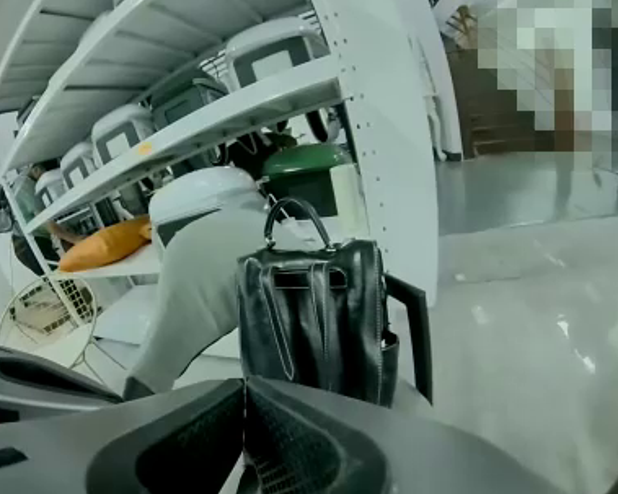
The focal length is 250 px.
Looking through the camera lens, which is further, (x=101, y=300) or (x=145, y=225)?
(x=101, y=300)

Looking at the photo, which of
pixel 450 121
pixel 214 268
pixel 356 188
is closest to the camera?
pixel 214 268

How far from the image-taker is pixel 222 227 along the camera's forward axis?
545 mm

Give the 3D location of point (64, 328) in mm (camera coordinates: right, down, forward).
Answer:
(-2334, 806, 1569)

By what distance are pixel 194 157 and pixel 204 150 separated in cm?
8.8

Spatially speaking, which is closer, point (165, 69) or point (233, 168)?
point (233, 168)

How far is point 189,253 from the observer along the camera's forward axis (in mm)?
508

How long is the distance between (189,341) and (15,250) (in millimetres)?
2063

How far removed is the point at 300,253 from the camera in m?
0.382

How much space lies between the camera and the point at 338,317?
32.7cm

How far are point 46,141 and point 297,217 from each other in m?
1.490

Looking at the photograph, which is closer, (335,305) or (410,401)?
(335,305)

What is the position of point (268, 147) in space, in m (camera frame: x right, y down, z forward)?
(-0.192, -0.511, 1.204)

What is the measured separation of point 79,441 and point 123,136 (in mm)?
1173

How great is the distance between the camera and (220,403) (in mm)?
80

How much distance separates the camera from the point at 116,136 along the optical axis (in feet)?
2.619

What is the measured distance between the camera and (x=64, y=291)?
116.7cm

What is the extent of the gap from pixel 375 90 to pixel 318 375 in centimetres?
57.8

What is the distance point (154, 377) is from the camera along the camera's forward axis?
35.5 centimetres

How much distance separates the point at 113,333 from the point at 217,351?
86.0 cm

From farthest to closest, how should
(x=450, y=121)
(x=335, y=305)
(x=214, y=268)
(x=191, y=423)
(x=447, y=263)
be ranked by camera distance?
(x=450, y=121)
(x=447, y=263)
(x=214, y=268)
(x=335, y=305)
(x=191, y=423)

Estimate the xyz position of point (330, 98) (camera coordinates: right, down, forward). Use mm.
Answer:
(114, -639, 1006)

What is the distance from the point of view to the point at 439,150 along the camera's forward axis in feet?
9.543
